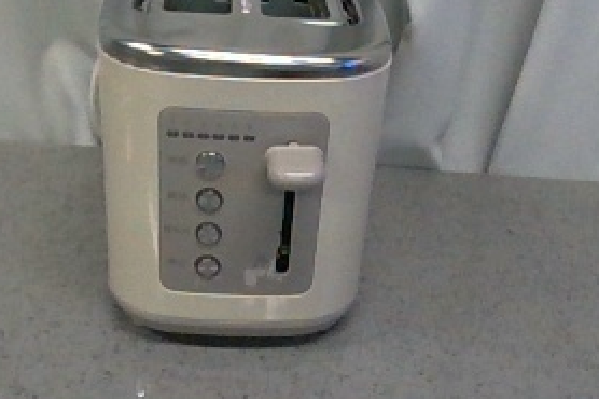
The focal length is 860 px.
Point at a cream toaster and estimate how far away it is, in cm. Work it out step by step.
Location: (268, 147)
Endpoints: (100, 124), (377, 144)
Span in the image = sqrt((377 - 100)**2 + (144 - 124)**2) = 278 px
True span ~ 14.4 cm
Distance from the camera = focal length * true span / span in the image = 860 * 14.4 / 278 = 44.5 cm
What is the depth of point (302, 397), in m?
0.478
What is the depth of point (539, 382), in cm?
50.1
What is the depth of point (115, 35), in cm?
41.9
